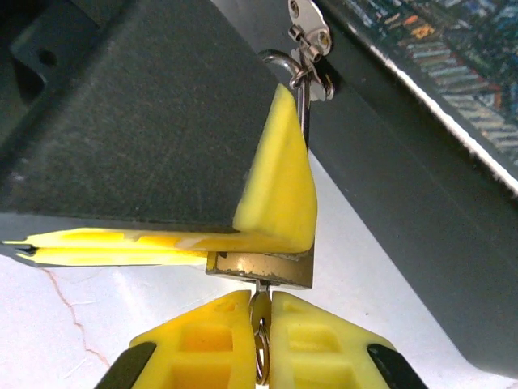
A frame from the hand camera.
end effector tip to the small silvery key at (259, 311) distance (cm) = 1.4
